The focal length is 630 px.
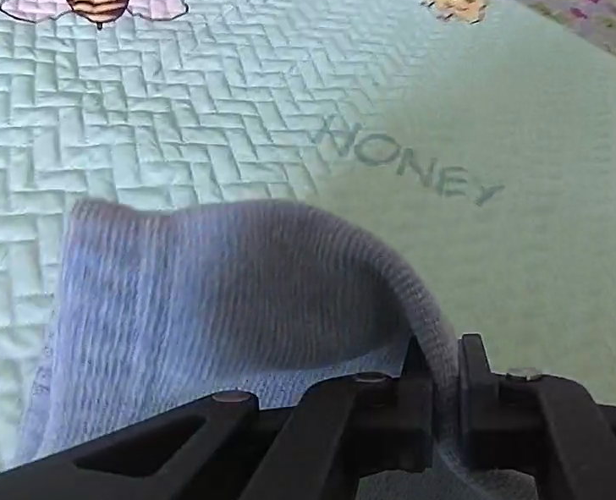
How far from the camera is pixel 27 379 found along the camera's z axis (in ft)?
0.811

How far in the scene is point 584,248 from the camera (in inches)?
16.04

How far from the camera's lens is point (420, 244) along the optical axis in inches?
14.44

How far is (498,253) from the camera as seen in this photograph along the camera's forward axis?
379 millimetres

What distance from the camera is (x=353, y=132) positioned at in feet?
1.363

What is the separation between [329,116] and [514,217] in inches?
5.62

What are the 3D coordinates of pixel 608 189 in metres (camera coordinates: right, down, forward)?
(0.241, -0.047, 0.465)

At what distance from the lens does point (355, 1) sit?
1.781ft

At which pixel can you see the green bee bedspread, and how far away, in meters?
(286, 29), 0.476 meters

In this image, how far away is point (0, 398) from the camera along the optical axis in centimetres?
23.8

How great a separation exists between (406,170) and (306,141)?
2.69 inches

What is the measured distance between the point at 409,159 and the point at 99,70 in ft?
0.705

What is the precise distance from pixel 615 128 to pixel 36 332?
516mm

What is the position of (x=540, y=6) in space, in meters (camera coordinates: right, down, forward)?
(0.287, -0.310, 0.717)

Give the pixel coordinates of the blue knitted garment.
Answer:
[201, 299]

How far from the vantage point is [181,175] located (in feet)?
1.137
